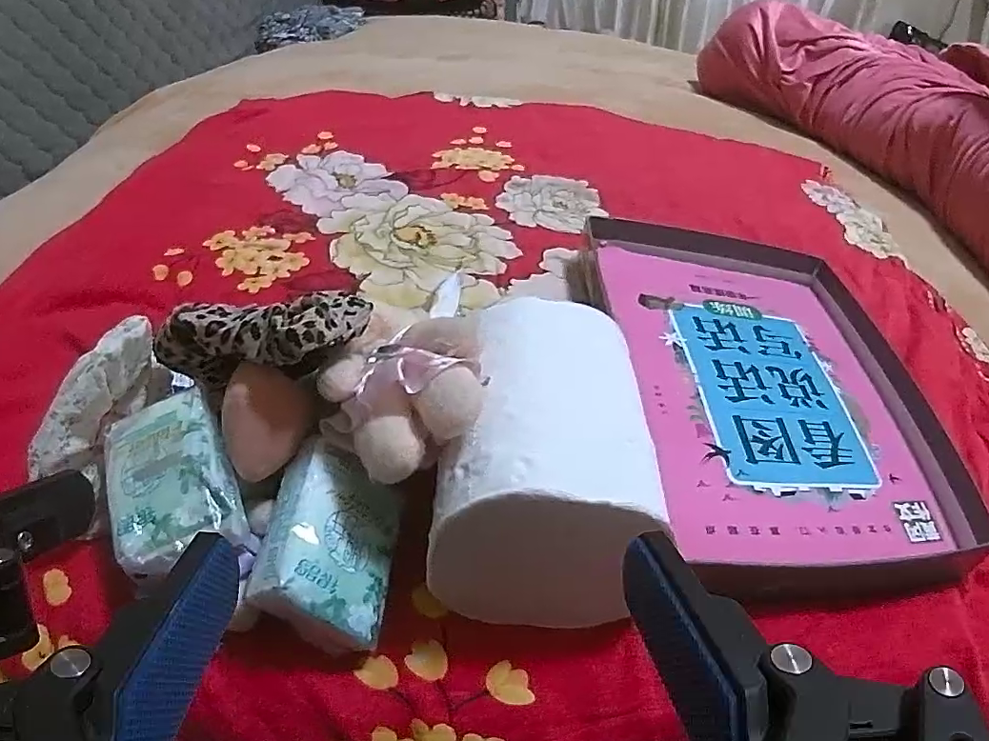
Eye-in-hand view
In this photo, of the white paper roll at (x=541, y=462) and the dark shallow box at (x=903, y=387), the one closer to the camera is the white paper roll.
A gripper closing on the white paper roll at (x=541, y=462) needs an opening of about 7.6 centimetres.
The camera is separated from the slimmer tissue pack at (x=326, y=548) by 20.1 centimetres.
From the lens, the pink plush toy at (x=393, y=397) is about 20.6 centimetres away.
